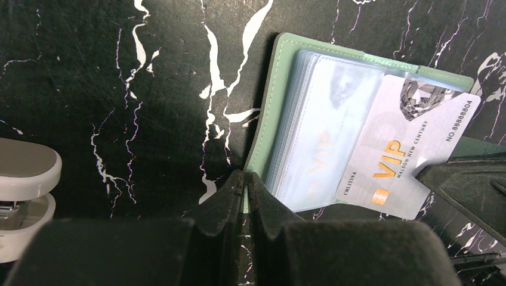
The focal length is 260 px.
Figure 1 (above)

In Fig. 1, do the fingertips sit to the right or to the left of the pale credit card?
left
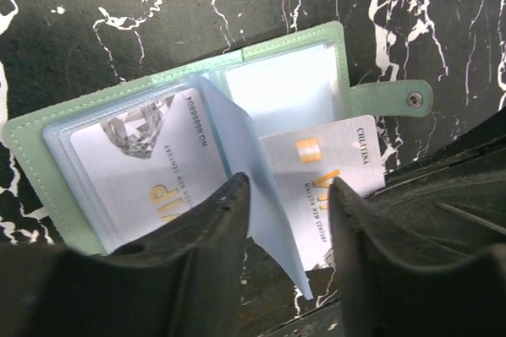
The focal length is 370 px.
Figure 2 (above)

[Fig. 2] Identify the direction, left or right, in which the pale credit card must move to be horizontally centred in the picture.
right
